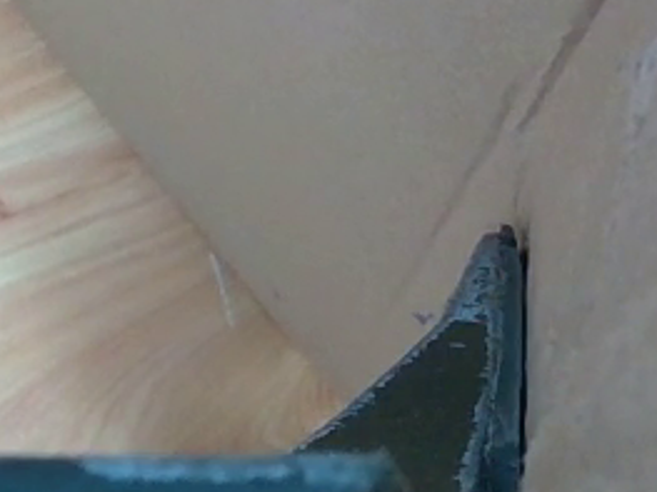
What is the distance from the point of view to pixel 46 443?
313 mm

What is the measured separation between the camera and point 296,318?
12.21 inches

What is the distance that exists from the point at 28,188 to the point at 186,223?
0.04 m

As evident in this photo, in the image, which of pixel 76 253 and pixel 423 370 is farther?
pixel 76 253

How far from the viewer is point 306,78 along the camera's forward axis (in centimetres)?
21.1

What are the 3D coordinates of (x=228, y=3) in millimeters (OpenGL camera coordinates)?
(-19, 49, -221)

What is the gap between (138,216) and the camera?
33.3 cm

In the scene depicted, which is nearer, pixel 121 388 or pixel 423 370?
pixel 423 370

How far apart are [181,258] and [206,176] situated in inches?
1.75

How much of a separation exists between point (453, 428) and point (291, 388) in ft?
0.80

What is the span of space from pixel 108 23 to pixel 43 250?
73 millimetres

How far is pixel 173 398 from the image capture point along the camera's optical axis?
321 mm

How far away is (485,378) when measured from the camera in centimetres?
9.6

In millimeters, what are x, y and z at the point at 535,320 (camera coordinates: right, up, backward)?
(22, -8, -112)

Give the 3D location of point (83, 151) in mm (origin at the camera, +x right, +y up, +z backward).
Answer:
(-70, 29, -335)

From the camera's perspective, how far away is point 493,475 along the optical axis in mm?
76

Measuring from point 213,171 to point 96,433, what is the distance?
0.08 meters

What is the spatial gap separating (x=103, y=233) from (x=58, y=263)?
15mm

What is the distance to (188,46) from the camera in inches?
9.89

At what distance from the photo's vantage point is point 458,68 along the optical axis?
0.542 ft
